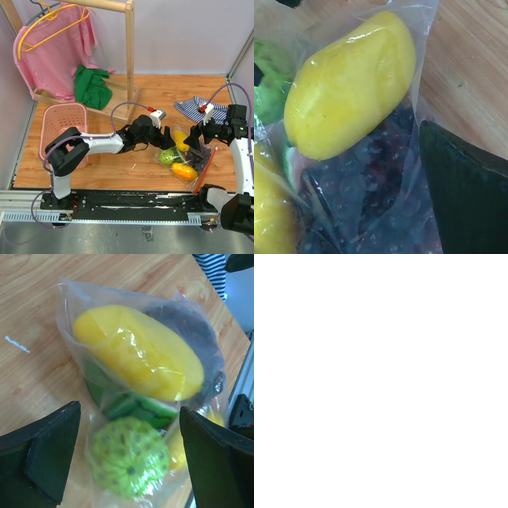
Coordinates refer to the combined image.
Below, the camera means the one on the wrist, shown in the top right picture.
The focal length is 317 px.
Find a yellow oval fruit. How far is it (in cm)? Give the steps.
Location: (352, 83)
Opposite edges: (287, 136), (411, 38)
Span in the image = √((411 − 287)² + (136 − 38)²) = 158 px
Real span ≈ 11.1 cm
Depth = focal length × real span / span in the image = 317 × 11.1 / 158 = 22.3 cm
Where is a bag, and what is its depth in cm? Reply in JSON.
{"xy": [405, 162], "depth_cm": 21.3}
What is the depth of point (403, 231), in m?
0.226
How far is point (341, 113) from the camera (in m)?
0.205
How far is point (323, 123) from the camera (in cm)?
20.3
